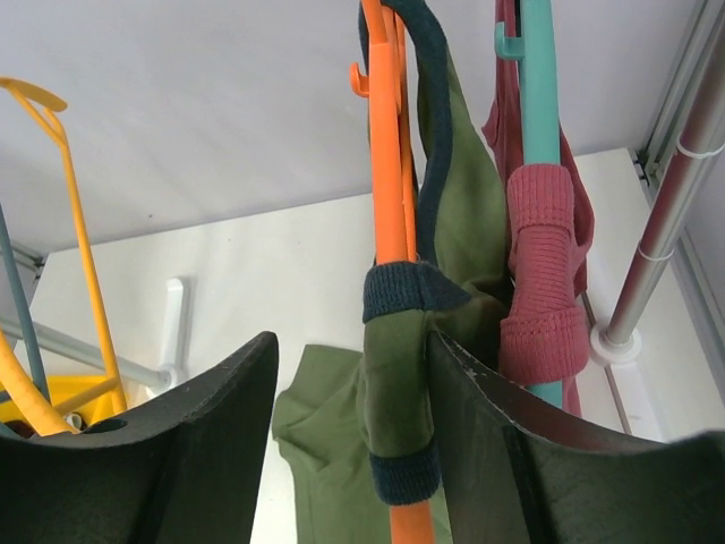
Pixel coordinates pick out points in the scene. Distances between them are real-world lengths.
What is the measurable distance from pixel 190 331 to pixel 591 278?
61.2 cm

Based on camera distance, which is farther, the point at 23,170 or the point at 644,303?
the point at 23,170

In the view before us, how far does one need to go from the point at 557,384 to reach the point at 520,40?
5.01 inches

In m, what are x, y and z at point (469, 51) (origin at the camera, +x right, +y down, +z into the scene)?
(0.130, -0.272, 0.535)

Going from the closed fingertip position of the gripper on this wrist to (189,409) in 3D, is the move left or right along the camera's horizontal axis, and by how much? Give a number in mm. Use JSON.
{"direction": "left", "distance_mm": 28}

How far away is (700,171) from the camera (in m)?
0.241

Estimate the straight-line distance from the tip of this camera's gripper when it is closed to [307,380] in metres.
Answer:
0.507

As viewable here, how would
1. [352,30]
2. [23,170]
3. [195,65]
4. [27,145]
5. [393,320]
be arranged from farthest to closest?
[23,170]
[27,145]
[195,65]
[352,30]
[393,320]

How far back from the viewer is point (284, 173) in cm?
72.8

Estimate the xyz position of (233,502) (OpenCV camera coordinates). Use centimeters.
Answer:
(-2.8, 4.9, 9.6)

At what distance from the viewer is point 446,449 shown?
11.7 centimetres

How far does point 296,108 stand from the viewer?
61.0cm

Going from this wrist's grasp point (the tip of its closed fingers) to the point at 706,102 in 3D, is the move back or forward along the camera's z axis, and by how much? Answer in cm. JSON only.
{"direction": "forward", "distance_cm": 5.9}

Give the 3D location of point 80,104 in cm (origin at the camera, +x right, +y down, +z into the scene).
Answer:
(-38.6, -23.5, 60.2)

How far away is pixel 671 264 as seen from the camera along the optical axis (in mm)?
570

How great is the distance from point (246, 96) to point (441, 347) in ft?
1.846

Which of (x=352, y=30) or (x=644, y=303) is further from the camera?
(x=352, y=30)

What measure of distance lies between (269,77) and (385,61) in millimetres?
457

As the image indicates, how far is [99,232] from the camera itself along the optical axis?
0.874 m

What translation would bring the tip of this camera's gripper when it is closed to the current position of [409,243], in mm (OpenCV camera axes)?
(20, -31, 5)

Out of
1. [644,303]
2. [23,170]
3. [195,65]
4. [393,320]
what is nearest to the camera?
[393,320]

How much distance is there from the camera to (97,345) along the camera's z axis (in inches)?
30.49

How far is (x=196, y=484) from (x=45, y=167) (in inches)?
32.68

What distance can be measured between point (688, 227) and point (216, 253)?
0.726 meters

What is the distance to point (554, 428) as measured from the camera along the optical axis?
72 mm

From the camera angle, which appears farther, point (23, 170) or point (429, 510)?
point (23, 170)

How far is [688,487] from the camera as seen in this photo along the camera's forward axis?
37 mm
